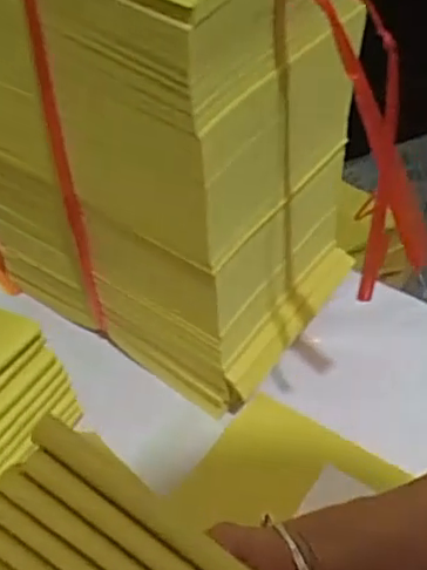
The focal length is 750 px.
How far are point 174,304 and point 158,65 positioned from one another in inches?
7.32

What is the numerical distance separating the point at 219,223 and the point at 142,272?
0.294 ft

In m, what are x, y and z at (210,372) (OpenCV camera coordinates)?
(-0.002, 0.063, 0.536)

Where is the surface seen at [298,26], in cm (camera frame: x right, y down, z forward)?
(4.8, -14.8, 43.9)

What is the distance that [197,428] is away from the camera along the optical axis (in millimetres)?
576

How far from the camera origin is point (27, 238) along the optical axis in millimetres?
580

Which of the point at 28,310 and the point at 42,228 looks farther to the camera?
the point at 28,310

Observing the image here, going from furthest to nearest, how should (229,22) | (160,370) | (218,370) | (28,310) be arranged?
1. (28,310)
2. (160,370)
3. (218,370)
4. (229,22)

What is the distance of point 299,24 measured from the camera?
43.7 centimetres

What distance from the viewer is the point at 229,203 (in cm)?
42.7

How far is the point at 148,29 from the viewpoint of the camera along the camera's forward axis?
1.141 feet

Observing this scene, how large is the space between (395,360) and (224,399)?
0.158m

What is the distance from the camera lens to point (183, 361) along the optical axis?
55.0cm

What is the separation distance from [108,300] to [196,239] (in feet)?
0.483

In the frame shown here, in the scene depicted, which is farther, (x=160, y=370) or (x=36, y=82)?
(x=160, y=370)

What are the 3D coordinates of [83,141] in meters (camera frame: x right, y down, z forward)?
(-0.074, -0.082, 0.434)

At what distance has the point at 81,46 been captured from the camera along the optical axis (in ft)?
1.269

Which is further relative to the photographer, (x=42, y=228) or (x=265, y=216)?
(x=42, y=228)

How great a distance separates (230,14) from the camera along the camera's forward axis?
0.341 meters

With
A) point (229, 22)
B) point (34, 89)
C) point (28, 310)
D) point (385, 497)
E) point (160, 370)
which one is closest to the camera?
point (229, 22)

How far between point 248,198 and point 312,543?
0.196 metres

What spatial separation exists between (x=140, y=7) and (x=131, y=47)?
25 millimetres

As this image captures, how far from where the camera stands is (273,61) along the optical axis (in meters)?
0.403
